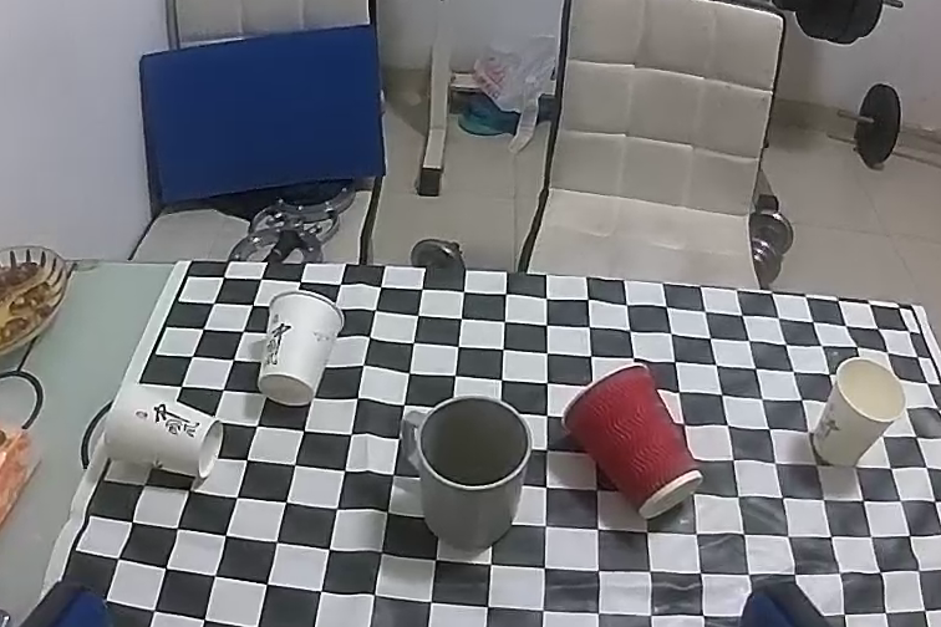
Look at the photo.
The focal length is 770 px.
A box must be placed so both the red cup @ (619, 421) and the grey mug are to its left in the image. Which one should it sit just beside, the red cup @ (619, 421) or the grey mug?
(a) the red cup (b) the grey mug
a
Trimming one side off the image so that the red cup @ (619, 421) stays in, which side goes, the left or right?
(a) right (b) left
b
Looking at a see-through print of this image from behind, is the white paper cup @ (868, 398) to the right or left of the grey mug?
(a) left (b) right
a
